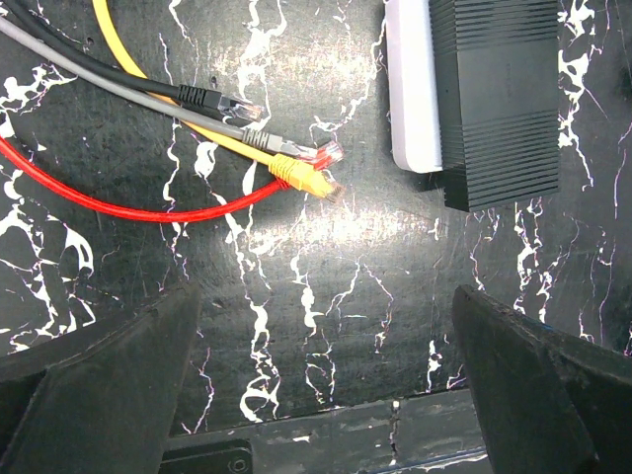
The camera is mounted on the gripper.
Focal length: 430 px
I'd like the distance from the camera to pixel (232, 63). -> about 9.6 inches
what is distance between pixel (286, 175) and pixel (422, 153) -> about 3.4 inches
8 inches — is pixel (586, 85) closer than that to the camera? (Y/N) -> N
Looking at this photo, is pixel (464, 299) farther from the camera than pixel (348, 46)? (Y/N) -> N
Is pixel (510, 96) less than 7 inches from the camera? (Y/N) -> N
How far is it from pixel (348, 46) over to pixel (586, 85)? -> about 7.1 inches
